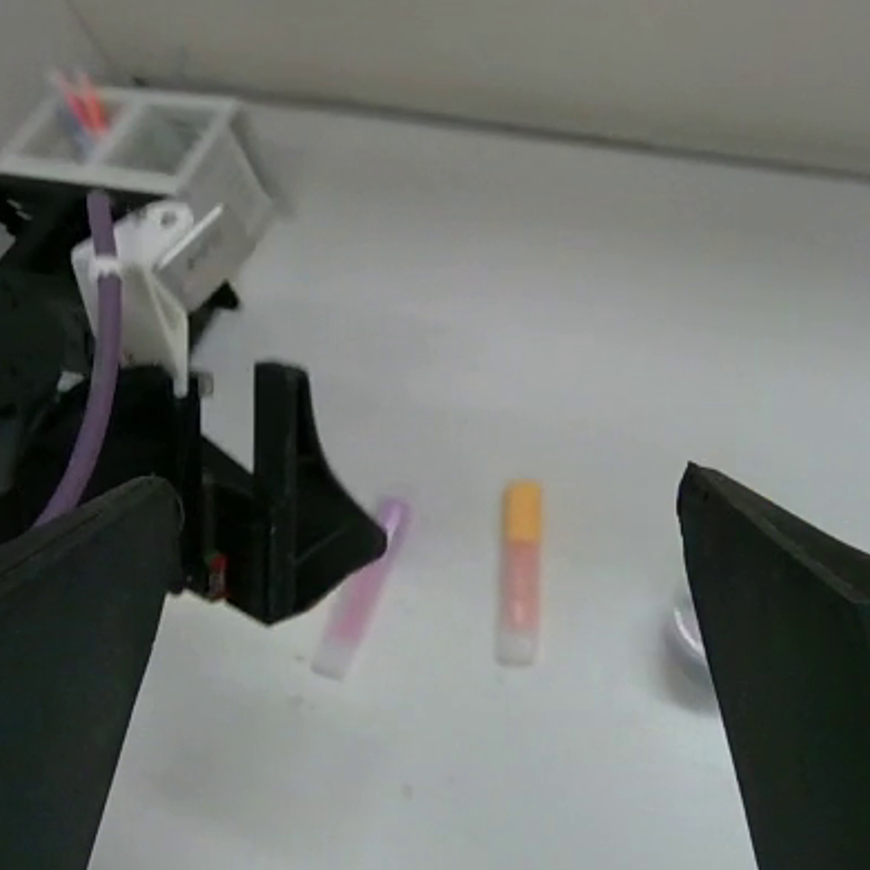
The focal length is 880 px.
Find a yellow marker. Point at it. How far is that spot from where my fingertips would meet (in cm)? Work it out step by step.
Where the fingertips would meet: pixel (425, 491), depth ≈ 14.9 cm
Yellow marker: pixel (519, 628), depth ≈ 53.2 cm
Ahead = object depth − fingertip depth = 53.2 − 14.9 = 38.3 cm
Right of the fingertips ≈ 4.4 cm
Down from the fingertips ≈ 13.3 cm
Straight-line distance = √(ahead² + right² + down²) = √(38.3² + 4.4² + 13.3²) = 40.8 cm
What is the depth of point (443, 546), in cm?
58.1
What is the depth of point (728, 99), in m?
0.709
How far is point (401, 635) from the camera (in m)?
0.552
